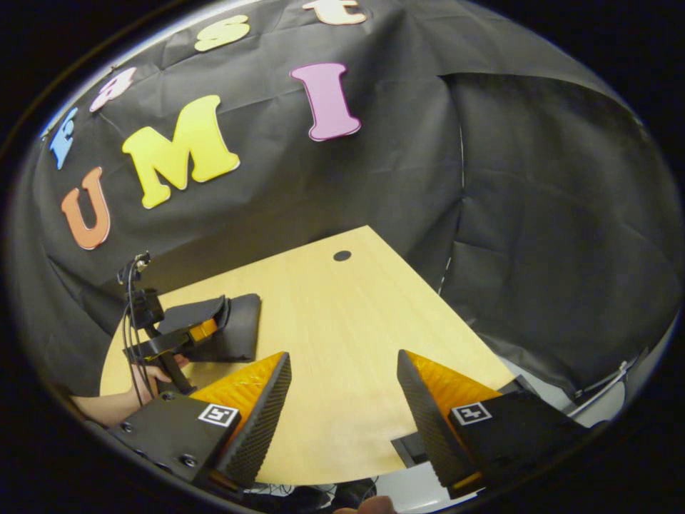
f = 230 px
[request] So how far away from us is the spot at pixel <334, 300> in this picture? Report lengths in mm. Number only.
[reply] 495
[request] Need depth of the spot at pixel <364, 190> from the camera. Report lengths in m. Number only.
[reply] 0.693
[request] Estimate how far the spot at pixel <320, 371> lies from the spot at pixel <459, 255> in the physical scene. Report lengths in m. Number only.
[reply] 0.776
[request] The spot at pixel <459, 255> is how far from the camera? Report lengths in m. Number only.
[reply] 0.867
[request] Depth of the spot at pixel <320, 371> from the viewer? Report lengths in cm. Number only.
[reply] 34.4
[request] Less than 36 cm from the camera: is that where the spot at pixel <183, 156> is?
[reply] no
